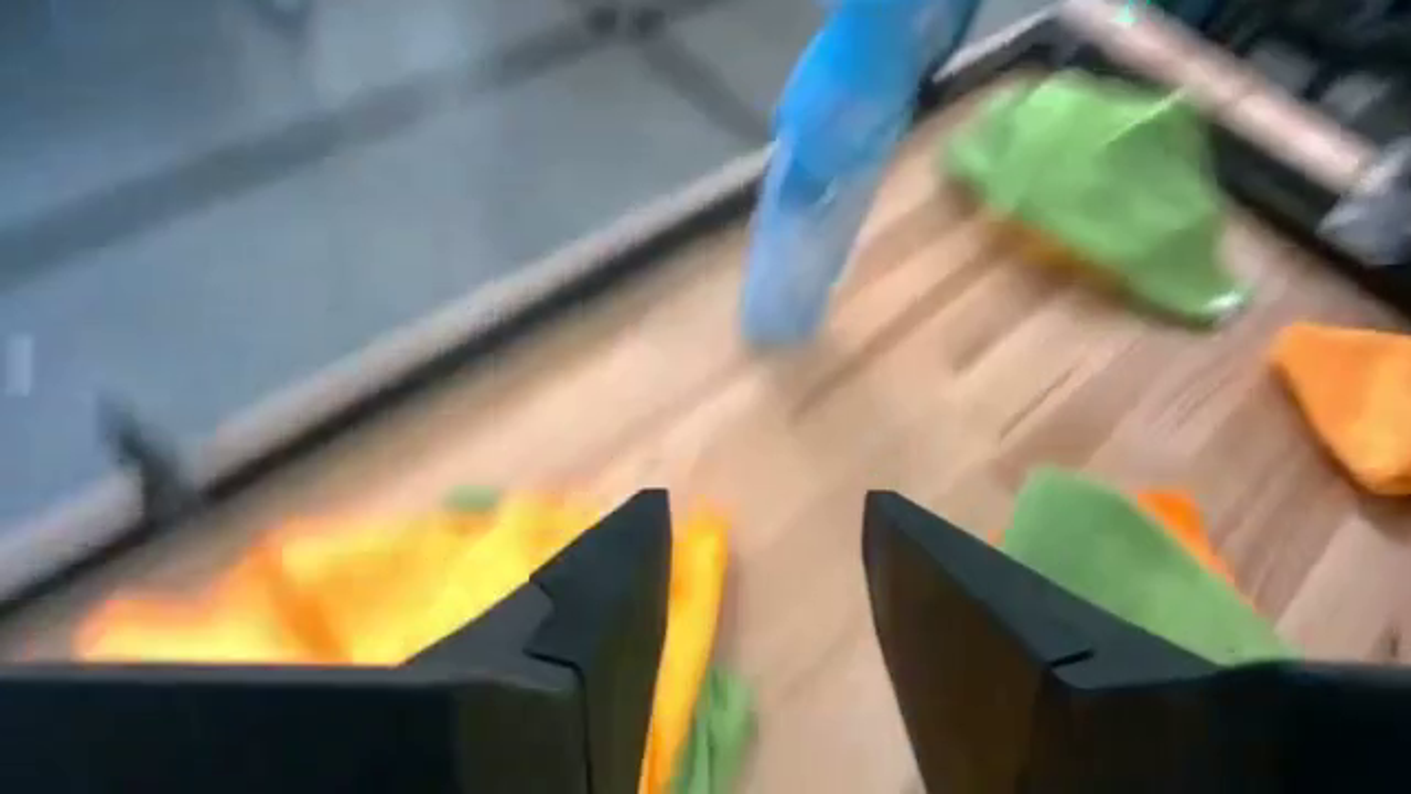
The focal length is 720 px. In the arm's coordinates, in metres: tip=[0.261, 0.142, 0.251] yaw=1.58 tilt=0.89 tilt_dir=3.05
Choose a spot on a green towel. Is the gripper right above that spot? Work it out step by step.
Green towel: at (1081, 537)
Where the gripper would land: (671, 722)
Gap right in the image ≈ 0.193 m
Gap up in the image ≈ 0.078 m
Image right, in the arm's axes = (cos(yaw), sin(yaw)) = (cos(1.58), sin(1.58)) = (-0.009, 1.000)
Image up, in the arm's axes = (-sin(yaw), cos(yaw)) = (-1.000, -0.009)
Move = gap right × image right + gap up × image up = 0.193 × (-0.009, 1.000) + 0.078 × (-1.000, -0.009) = (-0.080, 0.192) m
Goal = tip + move = (0.261, 0.142) + (-0.080, 0.192) = (0.181, 0.334) m
Length of the move = √((-0.080)² + 0.192²) = 0.208 m
Lined up (within 0.02 m)? 0.208 ≥ 0.02, so no
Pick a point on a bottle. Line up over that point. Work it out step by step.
Bottle: at (885, 40)
Where the gripper would land: (671, 722)
Gap right in the image ≈ 0.070 m
Gap up in the image ≈ 0.236 m
Image right, in the arm's axes = (cos(yaw), sin(yaw)) = (cos(1.58), sin(1.58)) = (-0.009, 1.000)
Image up, in the arm's axes = (-sin(yaw), cos(yaw)) = (-1.000, -0.009)
Move = gap right × image right + gap up × image up = 0.070 × (-0.009, 1.000) + 0.236 × (-1.000, -0.009) = (-0.237, 0.068) m
Goal = tip + move = (0.261, 0.142) + (-0.237, 0.068) = (0.024, 0.210) m
Length of the move = √((-0.237)² + 0.068²) = 0.247 m
Lined up already (within 0.02 m)? 0.247 ≥ 0.02, so no
